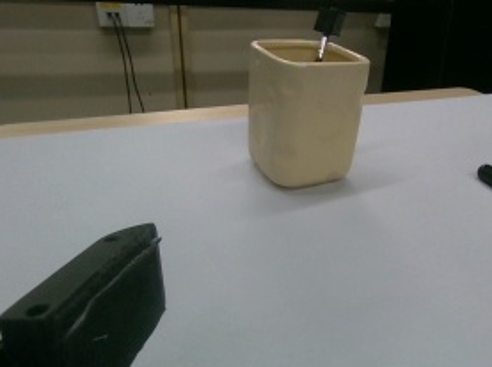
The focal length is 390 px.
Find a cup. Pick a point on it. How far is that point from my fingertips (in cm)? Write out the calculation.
Where the fingertips would meet: pixel (335, 238), depth ≈ 11.4 cm
Cup: pixel (306, 110), depth ≈ 29.4 cm
Ahead = object depth - fingertip depth = 29.4 - 11.4 = 18.0 cm
Right of the fingertips ≈ -0.7 cm
Down from the fingertips ≈ -8.5 cm
Total distance = sqrt(ahead^2 + right^2 + down^2) = sqrt(18.0^2 + (-0.7)^2 + (-8.5)^2) = 19.9 cm
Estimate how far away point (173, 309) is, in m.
0.22
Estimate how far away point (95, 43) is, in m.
1.24
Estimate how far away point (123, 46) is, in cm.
128.9
